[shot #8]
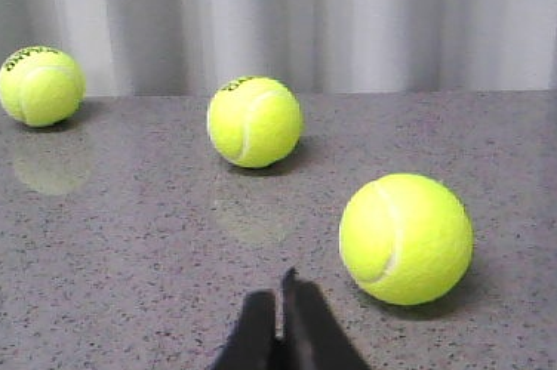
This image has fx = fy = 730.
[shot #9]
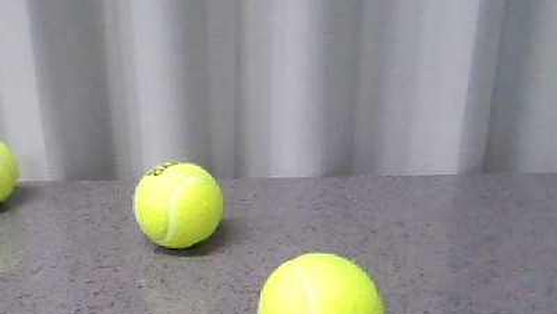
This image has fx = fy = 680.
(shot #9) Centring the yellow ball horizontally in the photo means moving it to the right.
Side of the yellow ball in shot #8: right.
